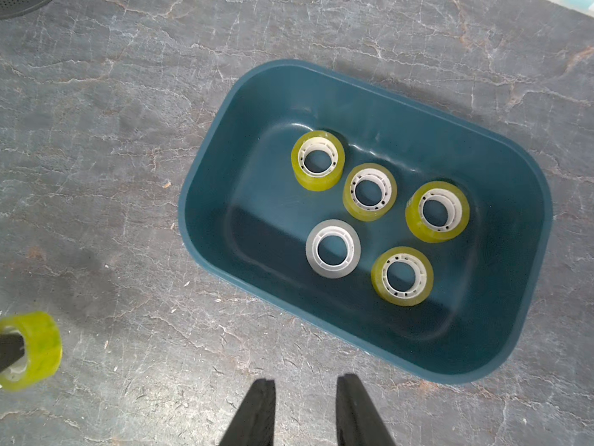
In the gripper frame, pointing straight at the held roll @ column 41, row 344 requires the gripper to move down.
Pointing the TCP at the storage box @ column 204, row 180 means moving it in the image up.
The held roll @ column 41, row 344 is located 22.3 cm from the end effector's fingertips.
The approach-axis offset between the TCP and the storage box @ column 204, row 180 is 15.6 cm.
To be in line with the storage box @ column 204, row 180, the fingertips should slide 8.1 cm to the left.
